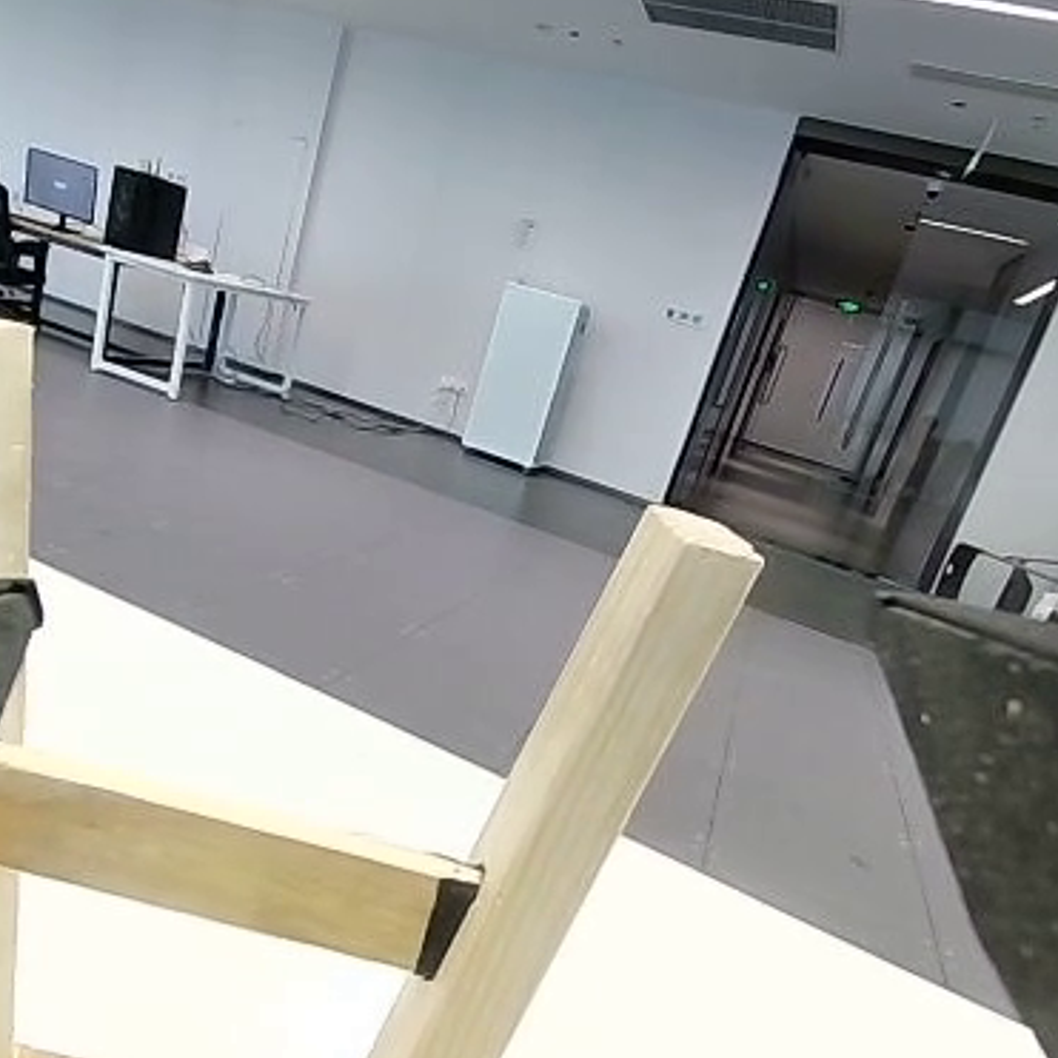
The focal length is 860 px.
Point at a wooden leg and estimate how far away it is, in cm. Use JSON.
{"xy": [677, 588], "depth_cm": 17.2}
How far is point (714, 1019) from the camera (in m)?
0.373
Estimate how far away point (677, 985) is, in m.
0.386
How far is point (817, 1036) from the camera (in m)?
0.380
